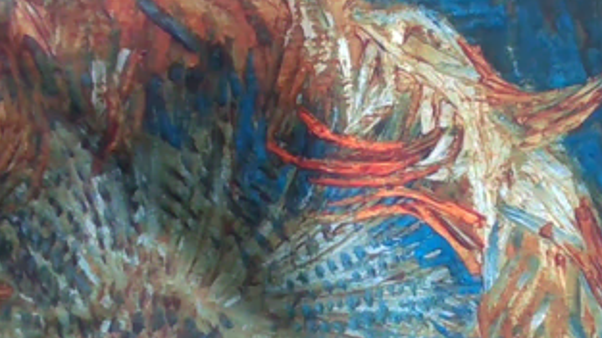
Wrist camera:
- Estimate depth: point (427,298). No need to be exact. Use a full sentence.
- In camera coordinates, point (427,298) has a depth of 41 cm.
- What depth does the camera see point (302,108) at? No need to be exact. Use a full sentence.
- Looking through the camera, point (302,108) is about 42 cm away.
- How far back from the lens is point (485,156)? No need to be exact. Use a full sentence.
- The depth of point (485,156) is 41 cm.
